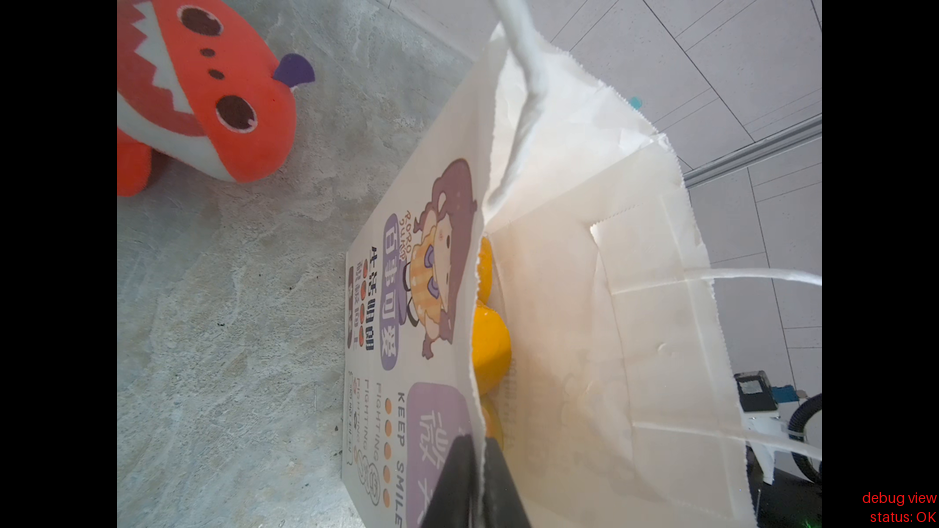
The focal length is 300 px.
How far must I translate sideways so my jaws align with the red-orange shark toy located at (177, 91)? 19.2cm to the left
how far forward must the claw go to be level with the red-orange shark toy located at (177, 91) roughly 16.2cm
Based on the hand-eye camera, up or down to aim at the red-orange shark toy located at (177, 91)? up
